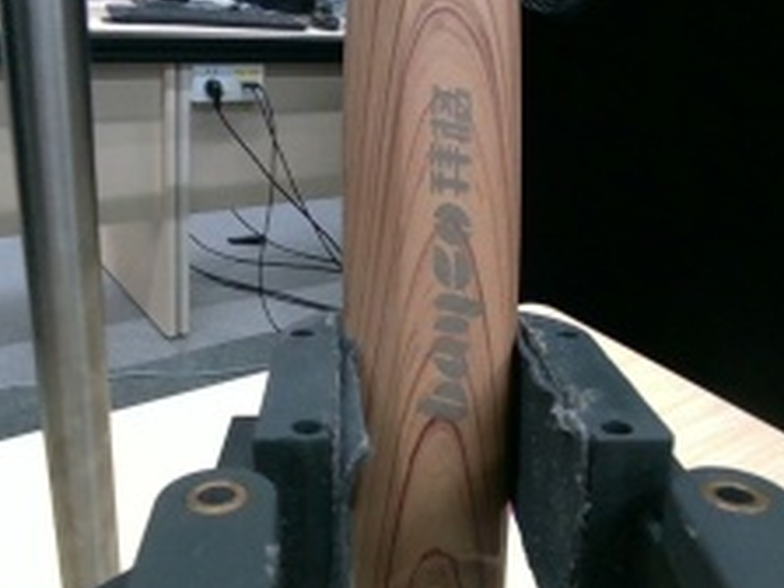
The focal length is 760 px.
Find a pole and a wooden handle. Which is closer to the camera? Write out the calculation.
Pole: at (57, 253), depth ~ 17.8 cm
Wooden handle: at (432, 292), depth ~ 9.4 cm
Compare the depths: 9.4 < 17.8
Answer: wooden handle
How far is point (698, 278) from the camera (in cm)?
134.5
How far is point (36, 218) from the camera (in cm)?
17.3
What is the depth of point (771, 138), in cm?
120.4
